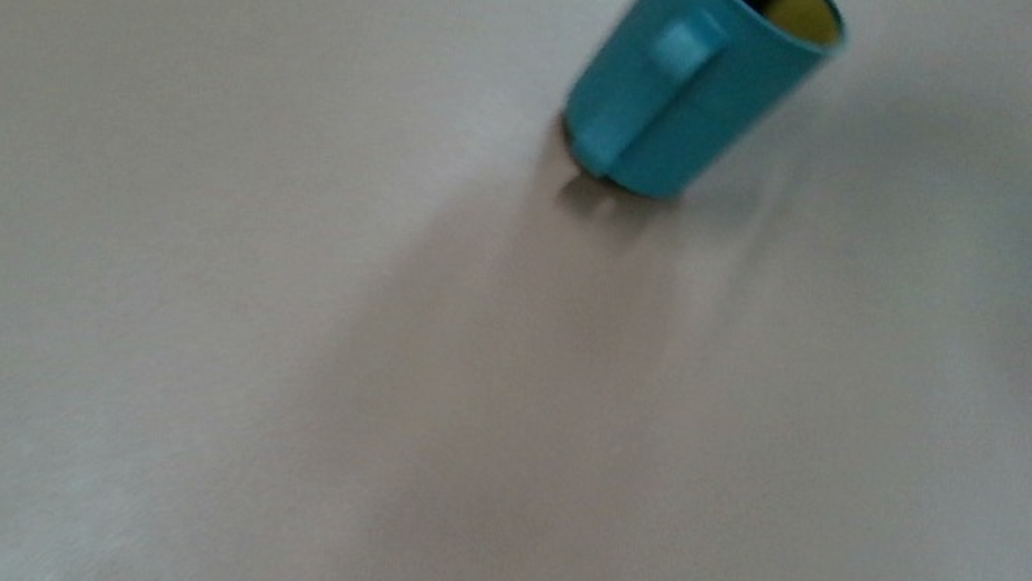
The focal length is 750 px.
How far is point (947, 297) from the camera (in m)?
0.413
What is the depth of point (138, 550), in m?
0.231
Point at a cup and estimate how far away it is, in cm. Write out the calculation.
Pixel: (694, 64)
Endpoints: (632, 10), (754, 123)
Apparent span = sqrt((754 - 632)^2 + (123 - 10)^2) = 166 px
True span: about 7.0 cm
Depth = focal length * true span / apparent span = 750 * 7.0 / 166 = 31.6 cm
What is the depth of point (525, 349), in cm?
30.9
